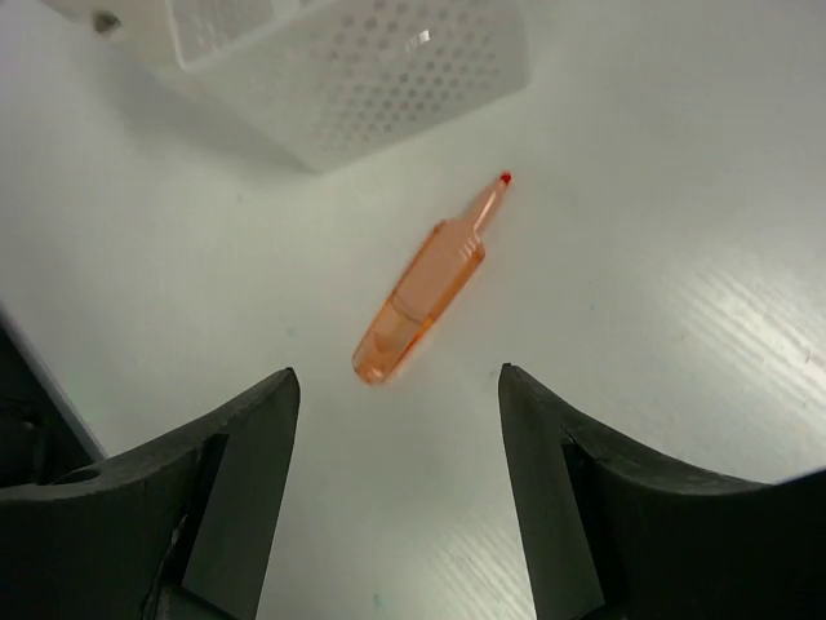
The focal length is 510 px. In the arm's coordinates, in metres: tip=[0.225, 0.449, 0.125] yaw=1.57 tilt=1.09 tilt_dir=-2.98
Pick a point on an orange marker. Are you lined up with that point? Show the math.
Orange marker: pixel (426, 287)
Spot straight below the gripper: (468, 391)
Offset right in the picture ≈ -0.015 m
Offset up in the picture ≈ 0.049 m
Picture right, in the arm's axes = (cos(yaw), sin(yaw)) = (cos(1.57), sin(1.57)) = (0.001, 1.000)
Picture up, in the arm's axes = (-sin(yaw), cos(yaw)) = (-1.000, 0.001)
Move = offset right × picture right + offset up × picture up = -0.015 × (0.001, 1.000) + 0.049 × (-1.000, 0.001) = (-0.049, -0.015) m
New position = tip + move = (0.225, 0.449) + (-0.049, -0.015) = (0.176, 0.434) m
Length of the move = √((-0.049)² + (-0.015)²) = 0.051 m
Lined up (within 0.02 m)? 0.051 ≥ 0.02, so no
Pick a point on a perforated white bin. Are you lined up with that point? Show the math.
Perforated white bin: pixel (349, 65)
Spot straight below the gripper: (468, 391)
Offset right in the picture ≈ -0.022 m
Offset up in the picture ≈ 0.118 m
Picture right, in the arm's axes = (cos(yaw), sin(yaw)) = (cos(1.57), sin(1.57)) = (0.001, 1.000)
Picture up, in the arm's axes = (-sin(yaw), cos(yaw)) = (-1.000, 0.001)
Move = offset right × picture right + offset up × picture up = -0.022 × (0.001, 1.000) + 0.118 × (-1.000, 0.001) = (-0.118, -0.022) m
New position = tip + move = (0.225, 0.449) + (-0.118, -0.022) = (0.107, 0.427) m
Length of the move = √((-0.118)² + (-0.022)²) = 0.120 m
Lined up (within 0.02 m)? 0.120 ≥ 0.02, so no
